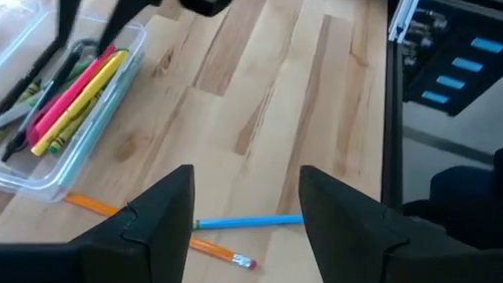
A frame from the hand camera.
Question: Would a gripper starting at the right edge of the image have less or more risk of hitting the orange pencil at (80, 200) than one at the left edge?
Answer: Less.

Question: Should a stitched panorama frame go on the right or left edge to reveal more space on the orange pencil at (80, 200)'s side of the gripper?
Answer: Left.

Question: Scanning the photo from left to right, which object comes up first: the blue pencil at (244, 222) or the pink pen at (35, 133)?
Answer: The pink pen.

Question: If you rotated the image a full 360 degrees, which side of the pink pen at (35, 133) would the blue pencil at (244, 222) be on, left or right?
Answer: Right.

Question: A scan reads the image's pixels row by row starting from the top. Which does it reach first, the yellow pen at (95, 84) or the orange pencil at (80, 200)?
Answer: The yellow pen.

